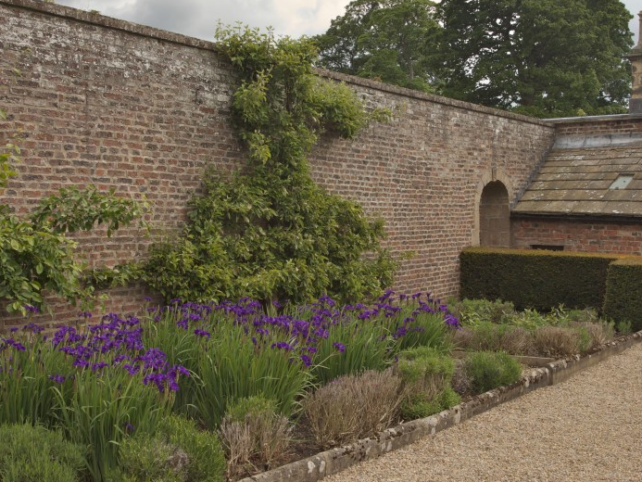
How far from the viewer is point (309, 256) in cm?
903

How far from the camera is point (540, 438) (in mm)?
5534

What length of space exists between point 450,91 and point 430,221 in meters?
14.6

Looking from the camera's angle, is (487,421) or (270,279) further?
(270,279)

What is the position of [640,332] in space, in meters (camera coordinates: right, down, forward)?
(4.24, 1.21, 9.85)

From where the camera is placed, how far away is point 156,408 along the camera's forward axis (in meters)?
4.29

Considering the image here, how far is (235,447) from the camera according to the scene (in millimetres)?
4411

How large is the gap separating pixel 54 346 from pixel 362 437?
2.22m

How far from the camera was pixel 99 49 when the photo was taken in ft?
23.3

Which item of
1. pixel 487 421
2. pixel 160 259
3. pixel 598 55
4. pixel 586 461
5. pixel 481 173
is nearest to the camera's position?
pixel 586 461

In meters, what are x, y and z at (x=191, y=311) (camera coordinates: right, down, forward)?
(-1.07, 0.58, 6.10)

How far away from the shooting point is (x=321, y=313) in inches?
264

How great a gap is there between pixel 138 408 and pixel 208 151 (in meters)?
4.59

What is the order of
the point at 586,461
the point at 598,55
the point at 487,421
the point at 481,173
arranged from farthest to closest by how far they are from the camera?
the point at 598,55 → the point at 481,173 → the point at 487,421 → the point at 586,461

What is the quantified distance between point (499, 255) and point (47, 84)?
26.9ft

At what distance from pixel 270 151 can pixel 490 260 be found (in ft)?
17.9

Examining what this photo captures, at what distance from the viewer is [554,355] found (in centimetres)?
829

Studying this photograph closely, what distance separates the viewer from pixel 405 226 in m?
11.7

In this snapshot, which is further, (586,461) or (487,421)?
(487,421)

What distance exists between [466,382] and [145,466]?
3.56 meters

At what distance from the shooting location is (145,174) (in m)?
7.62

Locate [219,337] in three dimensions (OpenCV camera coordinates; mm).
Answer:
(-751, 713, 5459)

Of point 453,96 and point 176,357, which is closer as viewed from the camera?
point 176,357
